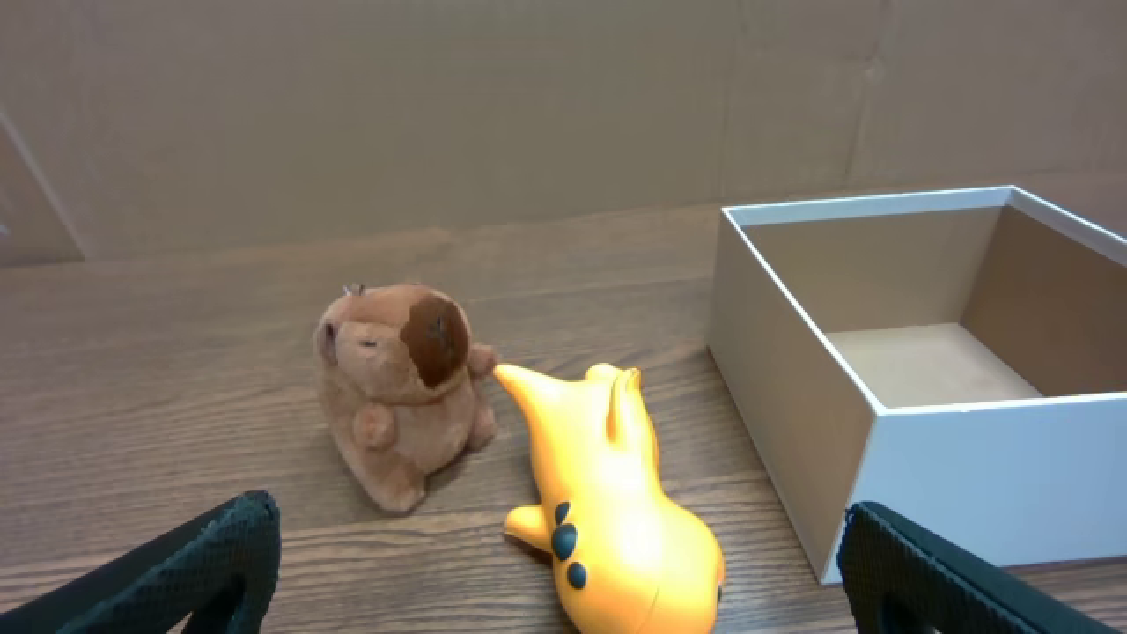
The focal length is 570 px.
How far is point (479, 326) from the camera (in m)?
0.44
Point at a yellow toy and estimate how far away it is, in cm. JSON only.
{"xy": [636, 548], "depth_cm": 20.1}
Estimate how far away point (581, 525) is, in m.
0.21
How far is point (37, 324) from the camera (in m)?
0.48
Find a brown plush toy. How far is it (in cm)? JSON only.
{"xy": [405, 363], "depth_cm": 25.8}
